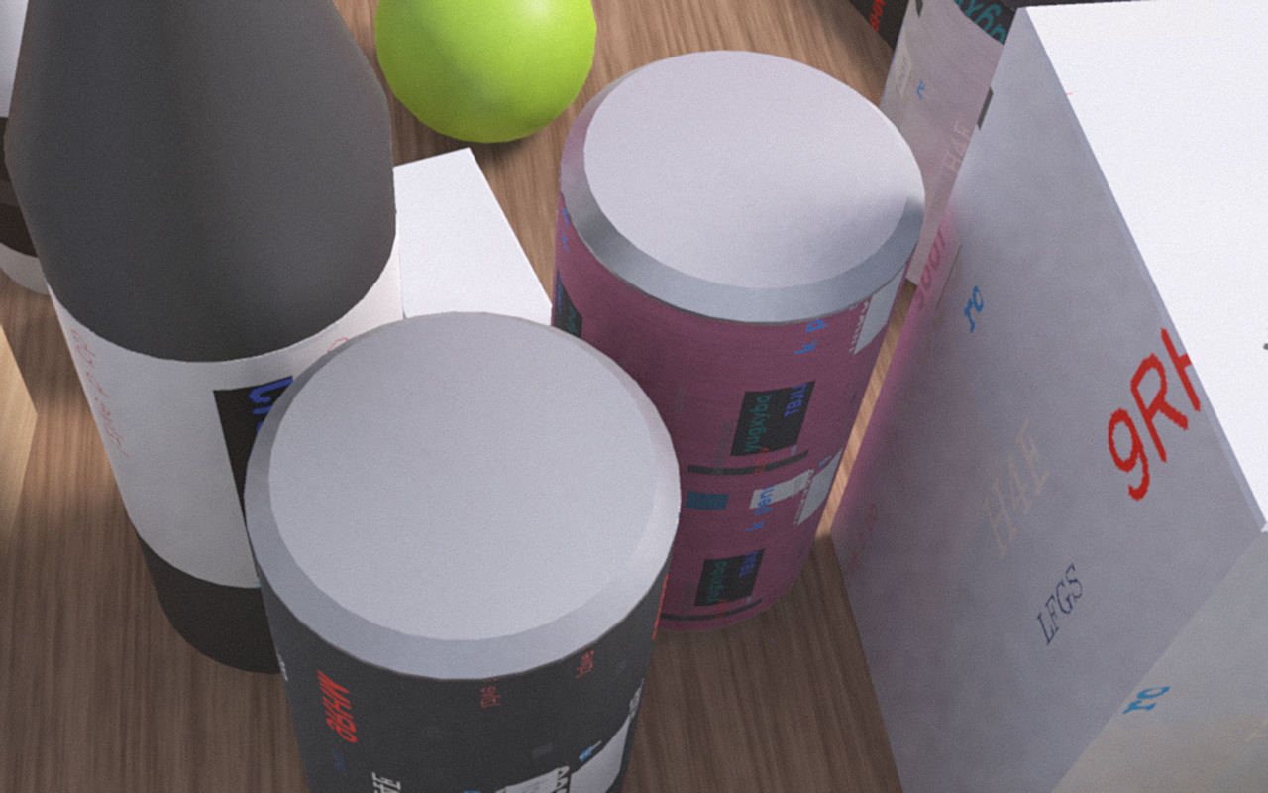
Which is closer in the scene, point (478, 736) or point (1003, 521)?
point (478, 736)

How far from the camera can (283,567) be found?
22.2 centimetres

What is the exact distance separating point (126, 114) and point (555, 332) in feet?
0.24

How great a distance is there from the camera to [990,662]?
0.28 meters

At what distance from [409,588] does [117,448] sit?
90 mm

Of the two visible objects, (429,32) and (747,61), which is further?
(429,32)

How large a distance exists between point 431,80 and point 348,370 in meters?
0.18

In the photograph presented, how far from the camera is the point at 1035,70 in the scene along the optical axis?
23.9cm

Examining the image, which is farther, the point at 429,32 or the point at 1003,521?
the point at 429,32

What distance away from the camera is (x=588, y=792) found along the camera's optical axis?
0.28 metres

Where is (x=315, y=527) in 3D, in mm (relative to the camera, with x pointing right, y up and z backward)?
(-46, -19, -224)

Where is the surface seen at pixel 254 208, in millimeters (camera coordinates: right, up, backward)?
(-56, 28, -227)

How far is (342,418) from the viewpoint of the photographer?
0.773 ft

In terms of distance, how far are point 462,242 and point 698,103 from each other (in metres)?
0.11

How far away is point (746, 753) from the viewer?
33.9 cm

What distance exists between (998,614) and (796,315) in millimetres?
66

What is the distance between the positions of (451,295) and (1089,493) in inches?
6.93

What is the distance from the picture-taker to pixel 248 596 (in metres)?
0.31

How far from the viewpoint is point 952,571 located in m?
0.29

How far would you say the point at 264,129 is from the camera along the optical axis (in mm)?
222

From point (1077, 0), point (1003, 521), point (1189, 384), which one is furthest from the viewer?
point (1077, 0)

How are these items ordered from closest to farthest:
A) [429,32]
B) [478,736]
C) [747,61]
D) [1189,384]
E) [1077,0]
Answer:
[1189,384]
[478,736]
[747,61]
[1077,0]
[429,32]

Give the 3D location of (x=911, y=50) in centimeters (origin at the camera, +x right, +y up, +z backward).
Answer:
(6.8, 8.5, -38.0)
